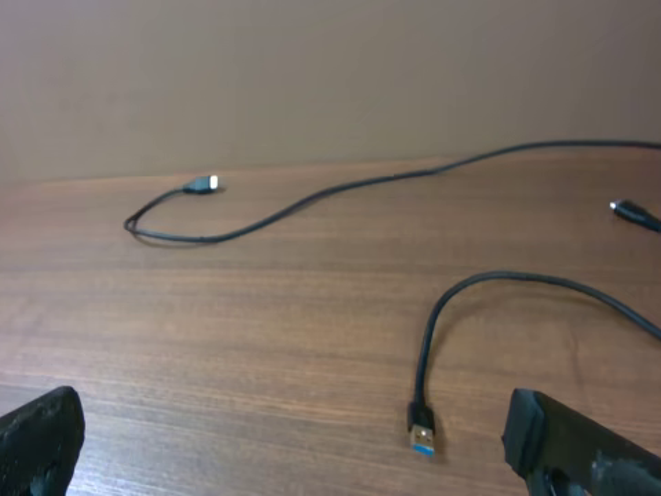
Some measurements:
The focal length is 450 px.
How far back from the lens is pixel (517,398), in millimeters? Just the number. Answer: 98
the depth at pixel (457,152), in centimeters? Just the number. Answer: 56.6
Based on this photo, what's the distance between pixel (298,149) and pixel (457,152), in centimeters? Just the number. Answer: 20.6
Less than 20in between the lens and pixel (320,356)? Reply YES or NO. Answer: YES
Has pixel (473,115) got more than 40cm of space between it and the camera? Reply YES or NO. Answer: YES
